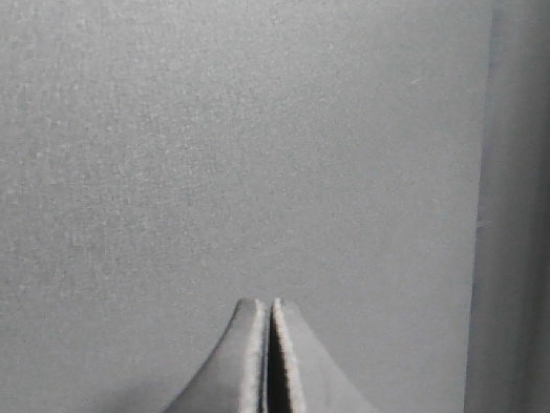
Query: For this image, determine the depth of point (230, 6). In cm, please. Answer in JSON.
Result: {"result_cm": 19.8}
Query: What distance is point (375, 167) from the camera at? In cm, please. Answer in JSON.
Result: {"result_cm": 28.5}
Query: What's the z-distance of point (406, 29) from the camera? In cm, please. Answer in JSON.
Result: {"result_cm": 28.9}
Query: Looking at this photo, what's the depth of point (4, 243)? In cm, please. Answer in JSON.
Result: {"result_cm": 15.0}
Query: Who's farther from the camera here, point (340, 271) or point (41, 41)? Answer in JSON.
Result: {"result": "point (340, 271)"}
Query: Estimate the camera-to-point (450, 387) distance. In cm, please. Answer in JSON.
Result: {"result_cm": 44.1}
